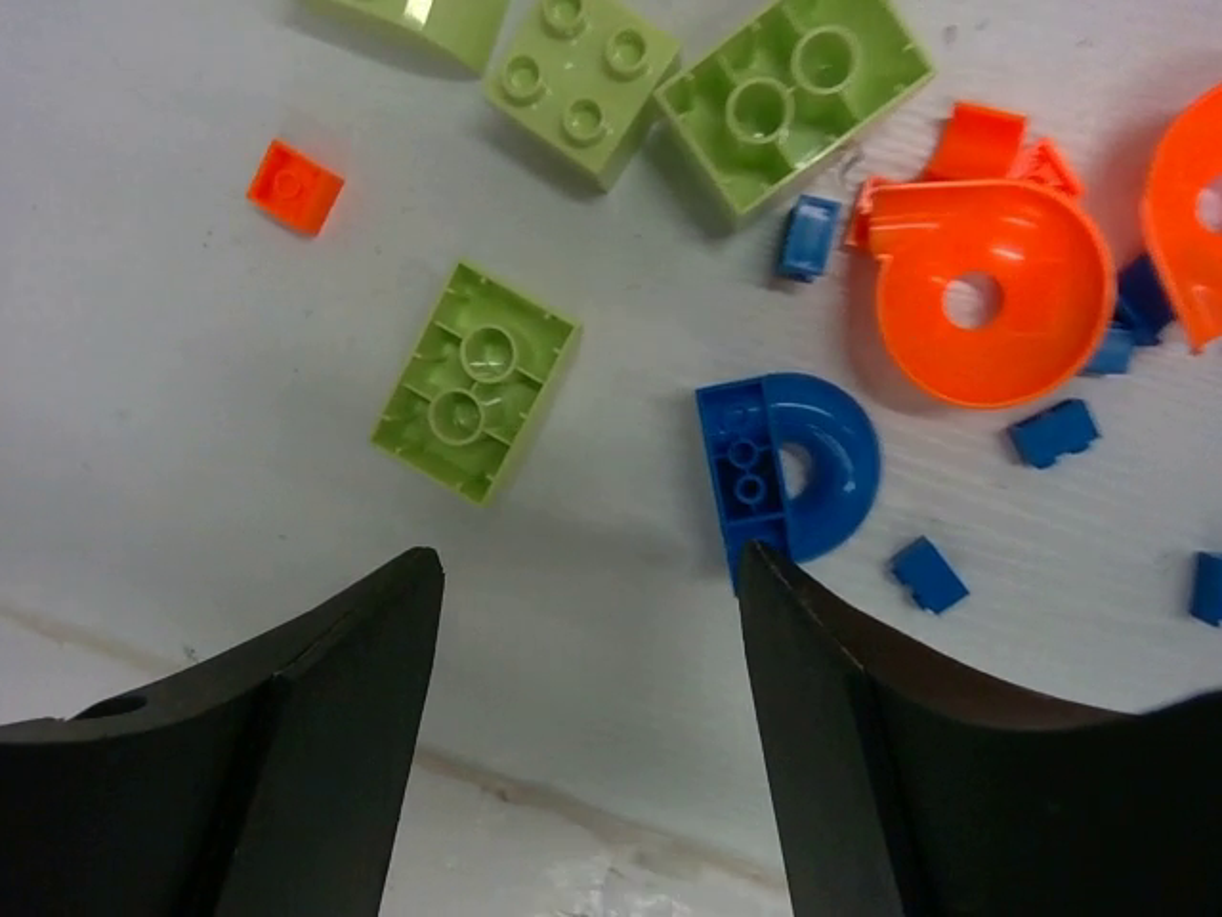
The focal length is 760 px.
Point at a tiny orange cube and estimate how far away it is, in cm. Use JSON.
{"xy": [291, 190], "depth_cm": 17.9}
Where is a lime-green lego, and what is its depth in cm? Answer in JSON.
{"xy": [478, 386], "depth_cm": 16.9}
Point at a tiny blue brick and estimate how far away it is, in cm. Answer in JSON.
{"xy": [923, 572], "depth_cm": 17.8}
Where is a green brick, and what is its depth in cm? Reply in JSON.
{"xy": [778, 96], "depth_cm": 15.2}
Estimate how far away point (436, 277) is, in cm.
18.6
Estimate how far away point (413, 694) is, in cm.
12.7
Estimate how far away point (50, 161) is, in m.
0.192
